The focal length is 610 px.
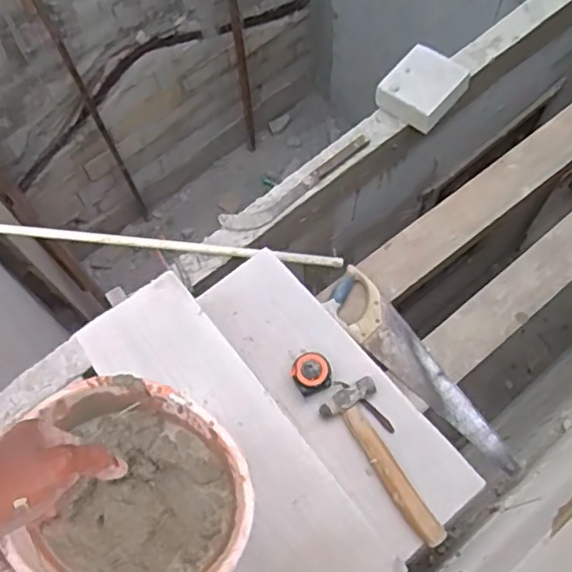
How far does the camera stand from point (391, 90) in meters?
1.694

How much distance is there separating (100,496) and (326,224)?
1.310 meters

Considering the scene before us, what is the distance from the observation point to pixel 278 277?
1180 millimetres

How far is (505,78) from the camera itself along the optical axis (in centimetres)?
203.8

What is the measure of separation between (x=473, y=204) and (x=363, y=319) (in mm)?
402

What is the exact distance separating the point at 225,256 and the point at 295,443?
71.9 centimetres

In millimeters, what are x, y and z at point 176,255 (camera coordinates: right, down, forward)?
(-280, -78, 1562)

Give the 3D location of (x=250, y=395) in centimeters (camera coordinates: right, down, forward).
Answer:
(-5.6, 17.2, 96.1)

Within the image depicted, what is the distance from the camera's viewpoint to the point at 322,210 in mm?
1778

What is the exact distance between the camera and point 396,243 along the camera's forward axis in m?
1.420

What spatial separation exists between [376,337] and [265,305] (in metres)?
0.278

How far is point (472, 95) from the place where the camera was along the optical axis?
1.920 meters

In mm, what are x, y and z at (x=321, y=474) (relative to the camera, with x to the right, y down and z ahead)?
(54, 288, 928)

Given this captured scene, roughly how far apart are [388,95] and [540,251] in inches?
24.80

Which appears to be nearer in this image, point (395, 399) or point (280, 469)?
point (280, 469)

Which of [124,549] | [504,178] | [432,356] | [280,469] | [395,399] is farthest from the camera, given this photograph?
[504,178]

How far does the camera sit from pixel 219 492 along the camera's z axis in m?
0.682

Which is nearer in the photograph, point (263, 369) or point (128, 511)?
point (128, 511)

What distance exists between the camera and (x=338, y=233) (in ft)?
6.668

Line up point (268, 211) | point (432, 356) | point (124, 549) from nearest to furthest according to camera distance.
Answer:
1. point (124, 549)
2. point (432, 356)
3. point (268, 211)

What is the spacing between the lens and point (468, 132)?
7.108ft

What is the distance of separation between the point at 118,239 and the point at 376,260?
65.8 centimetres

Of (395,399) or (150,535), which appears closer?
(150,535)
